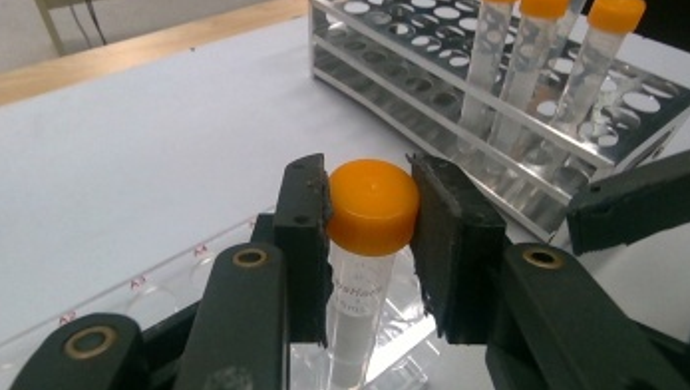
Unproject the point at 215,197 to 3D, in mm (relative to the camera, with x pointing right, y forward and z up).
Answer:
(-84, 277, -2)

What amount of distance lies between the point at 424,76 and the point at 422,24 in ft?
0.121

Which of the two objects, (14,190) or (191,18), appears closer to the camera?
(14,190)

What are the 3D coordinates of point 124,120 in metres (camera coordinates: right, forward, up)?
(-0.174, 0.329, 0.059)

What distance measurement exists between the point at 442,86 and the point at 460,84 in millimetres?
39

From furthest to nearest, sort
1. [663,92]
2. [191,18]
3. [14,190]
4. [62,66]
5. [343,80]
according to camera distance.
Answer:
[191,18]
[62,66]
[343,80]
[14,190]
[663,92]

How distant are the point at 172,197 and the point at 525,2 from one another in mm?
230

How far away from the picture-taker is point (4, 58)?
1.769 metres

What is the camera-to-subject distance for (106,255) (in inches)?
9.51

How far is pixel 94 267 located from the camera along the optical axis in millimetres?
236

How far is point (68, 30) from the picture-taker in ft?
4.610

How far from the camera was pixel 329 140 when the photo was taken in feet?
1.059

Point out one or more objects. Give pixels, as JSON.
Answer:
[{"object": "clear tube", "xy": [354, 313]}]

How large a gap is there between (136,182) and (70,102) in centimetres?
12.5

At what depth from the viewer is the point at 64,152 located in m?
0.299

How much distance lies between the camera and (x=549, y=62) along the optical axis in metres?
0.266

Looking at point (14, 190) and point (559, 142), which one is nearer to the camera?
point (559, 142)

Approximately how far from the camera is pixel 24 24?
78.36 inches
